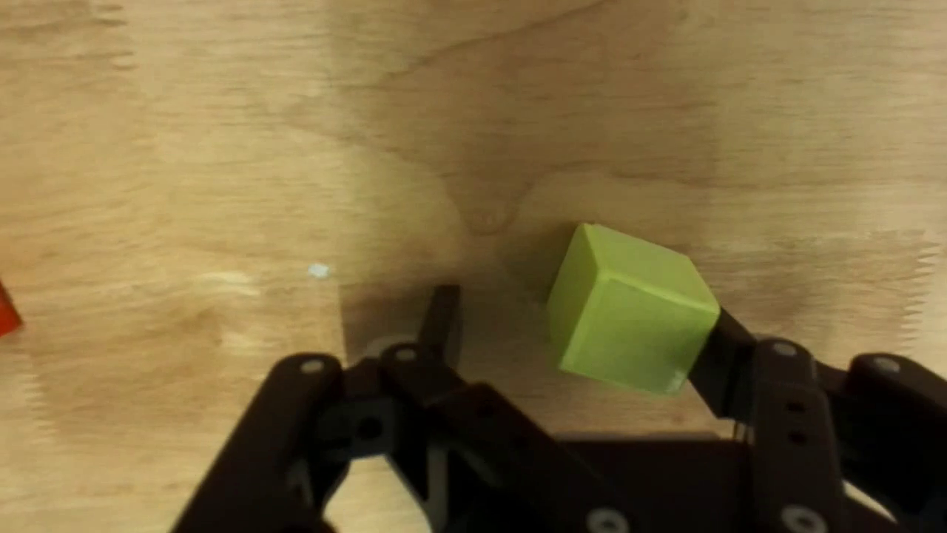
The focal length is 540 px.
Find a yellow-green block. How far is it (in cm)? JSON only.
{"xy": [640, 318], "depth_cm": 12.9}
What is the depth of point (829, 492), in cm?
7.3
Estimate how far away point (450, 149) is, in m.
0.143
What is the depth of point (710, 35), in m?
0.138
